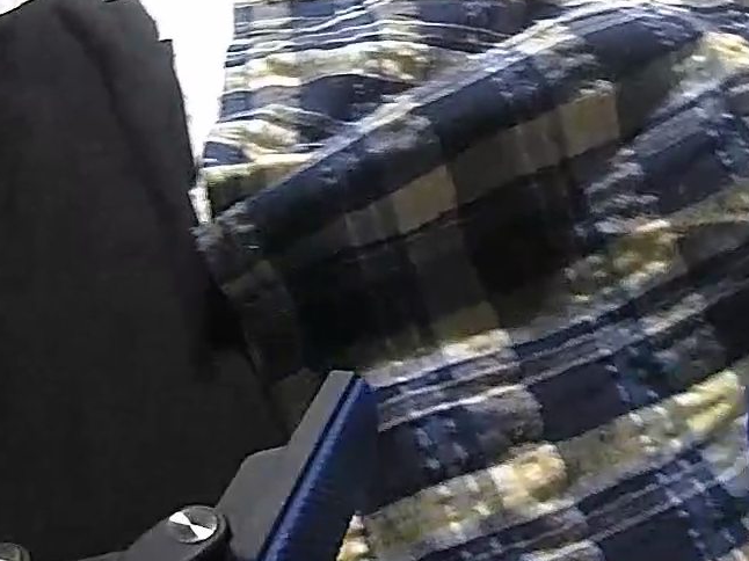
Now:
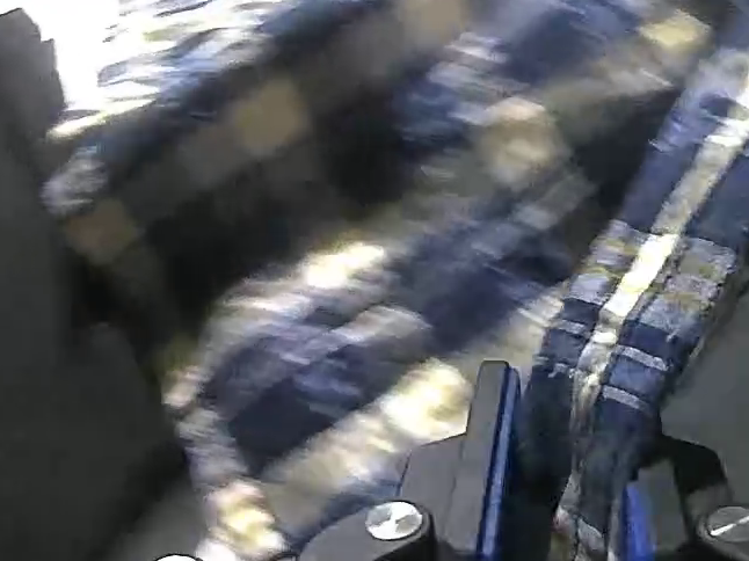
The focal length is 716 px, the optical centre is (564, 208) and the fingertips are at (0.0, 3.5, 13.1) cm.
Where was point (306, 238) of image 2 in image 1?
[437, 306]
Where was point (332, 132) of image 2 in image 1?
[476, 218]
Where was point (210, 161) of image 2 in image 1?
[358, 229]
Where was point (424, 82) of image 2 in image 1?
[570, 185]
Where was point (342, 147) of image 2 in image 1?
[484, 234]
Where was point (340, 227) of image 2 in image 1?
[470, 302]
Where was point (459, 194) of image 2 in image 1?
[586, 293]
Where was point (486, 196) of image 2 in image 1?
[611, 300]
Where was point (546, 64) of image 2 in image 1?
[682, 185]
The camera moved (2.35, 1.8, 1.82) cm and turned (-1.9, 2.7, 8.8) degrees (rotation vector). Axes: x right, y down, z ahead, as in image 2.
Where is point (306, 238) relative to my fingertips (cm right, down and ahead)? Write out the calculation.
Same point in image 1: (437, 306)
Lens distortion: too large to triangulate
Depth ≈ 15.9 cm
Right of the camera ≈ -6.0 cm
Down from the camera ≈ 0.7 cm
Offset = (right, down, depth) - fingertips = (-6.0, 0.7, 15.9) - (0.0, 3.5, 13.1) = (-6.0, -2.8, 2.8) cm
Is that point where the fingertips would close? no
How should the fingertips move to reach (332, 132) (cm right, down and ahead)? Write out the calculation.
Same point in image 1: (476, 218)
Lens distortion: too large to triangulate
Depth ≈ 16.7 cm
Right of the camera ≈ -5.7 cm
Down from the camera ≈ -1.8 cm
Offset = (right, down, depth) - fingertips = (-5.7, -1.8, 16.7) - (0.0, 3.5, 13.1) = (-5.7, -5.3, 3.6) cm
Is that point where the fingertips would close? no
